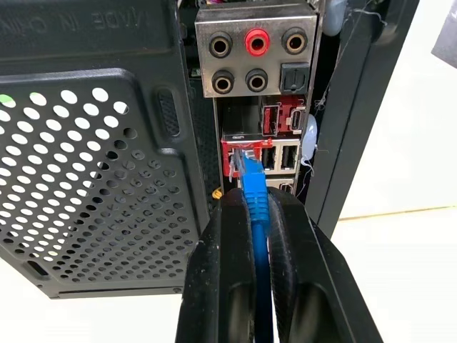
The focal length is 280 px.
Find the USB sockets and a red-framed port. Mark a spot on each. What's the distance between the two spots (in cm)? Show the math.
USB sockets: pixel (286, 156), depth ≈ 12.0 cm
Red-framed port: pixel (226, 158), depth ≈ 11.9 cm
Offset across the image ≈ 2.6 cm
Depth offset = 12.0 − 11.9 = 0.1 cm
Total distance = √(offset across the image² + depth offset²) = √(2.6² + 0.1²) = 2.6 cm
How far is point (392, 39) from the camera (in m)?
0.086
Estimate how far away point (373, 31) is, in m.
0.084
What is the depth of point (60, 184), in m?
0.123
